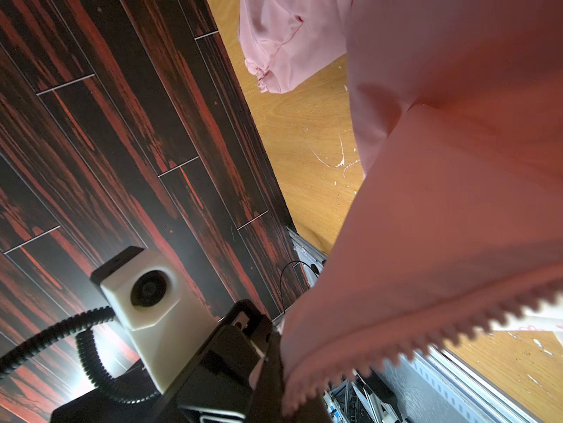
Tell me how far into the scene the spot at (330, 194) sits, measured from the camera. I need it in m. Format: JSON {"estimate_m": 0.42}
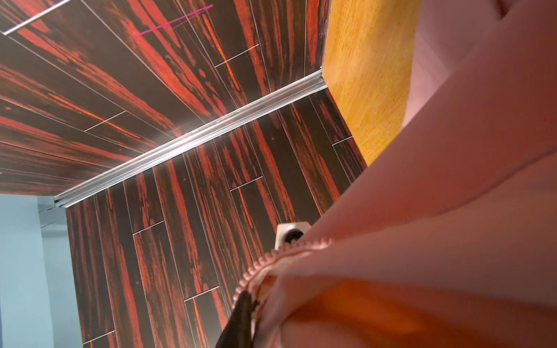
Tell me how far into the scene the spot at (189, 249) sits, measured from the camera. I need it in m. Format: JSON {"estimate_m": 0.69}
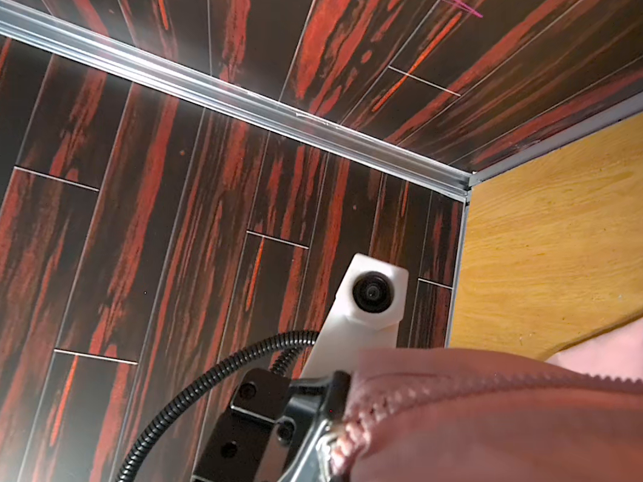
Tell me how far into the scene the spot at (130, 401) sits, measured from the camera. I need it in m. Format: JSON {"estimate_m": 0.63}
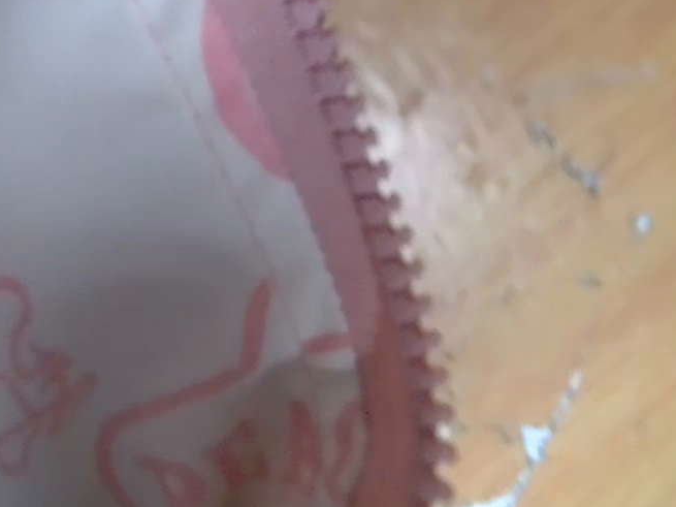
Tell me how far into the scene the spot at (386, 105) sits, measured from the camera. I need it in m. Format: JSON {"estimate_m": 0.08}
